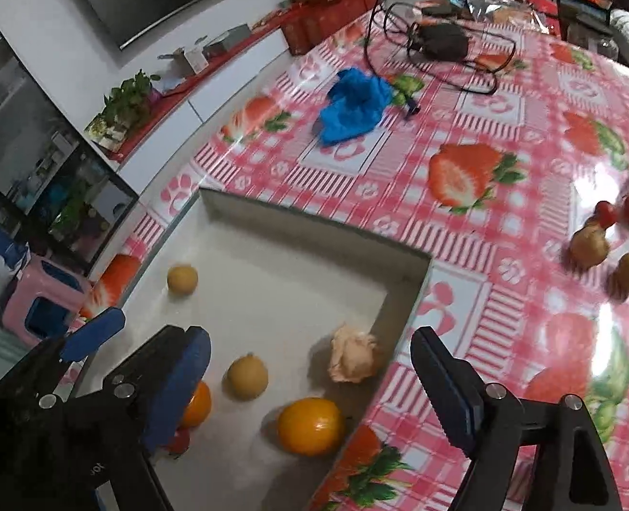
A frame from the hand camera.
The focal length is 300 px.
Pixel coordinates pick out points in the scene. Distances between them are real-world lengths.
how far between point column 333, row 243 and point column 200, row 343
0.122m
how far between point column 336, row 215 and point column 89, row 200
1.424m
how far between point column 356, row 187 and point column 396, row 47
0.309m
